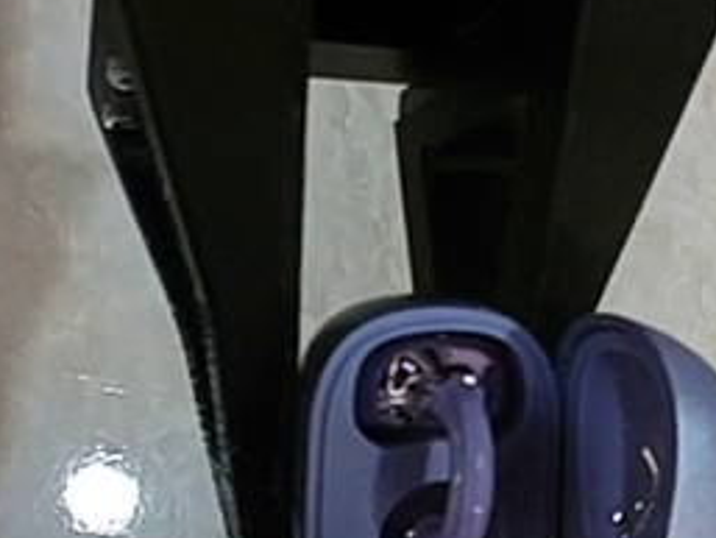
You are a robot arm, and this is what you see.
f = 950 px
the point at (377, 274) depth (from camera)	369 millimetres
more remote of the point at (293, 536) and the point at (43, 140)	The point at (43, 140)
farther target (the point at (62, 129), the point at (561, 121))	The point at (62, 129)
estimated 3D distance, the point at (293, 536) to the point at (377, 274)	268 millimetres
the point at (558, 29) camera distance	108 millimetres
depth at the point at (330, 360)	94 millimetres
